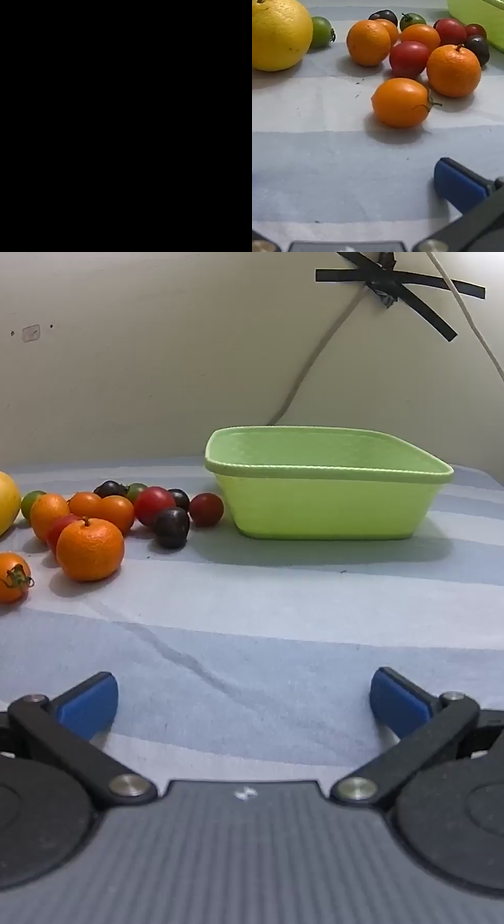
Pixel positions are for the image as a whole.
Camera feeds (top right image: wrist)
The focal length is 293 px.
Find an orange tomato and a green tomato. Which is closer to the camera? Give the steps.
Orange tomato: at (401, 102), depth ≈ 17.3 cm
Green tomato: at (322, 32), depth ≈ 26.3 cm
Compare the depths: 17.3 < 26.3
Answer: orange tomato
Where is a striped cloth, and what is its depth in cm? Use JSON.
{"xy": [300, 145], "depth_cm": 17.3}
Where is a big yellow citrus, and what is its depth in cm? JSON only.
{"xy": [274, 32], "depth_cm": 21.2}
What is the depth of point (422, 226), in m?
0.129
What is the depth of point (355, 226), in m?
0.130
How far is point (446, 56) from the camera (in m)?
0.201
